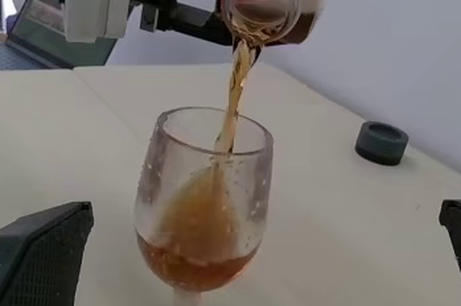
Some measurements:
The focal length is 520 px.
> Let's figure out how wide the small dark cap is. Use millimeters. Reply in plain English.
Approximately 62 millimeters.
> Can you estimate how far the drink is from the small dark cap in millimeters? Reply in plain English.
440 millimeters
